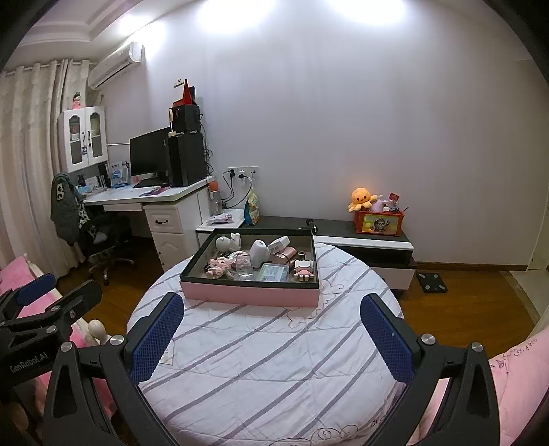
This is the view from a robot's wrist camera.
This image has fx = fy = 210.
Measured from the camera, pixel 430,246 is 55.7 inches away.
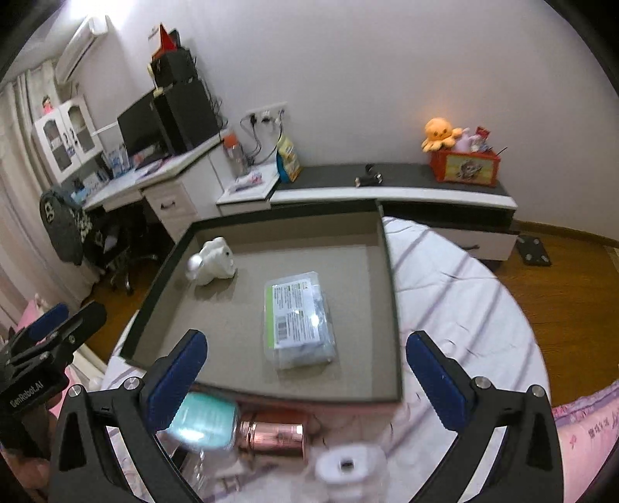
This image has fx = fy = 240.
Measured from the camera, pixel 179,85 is 31.1 inches away.
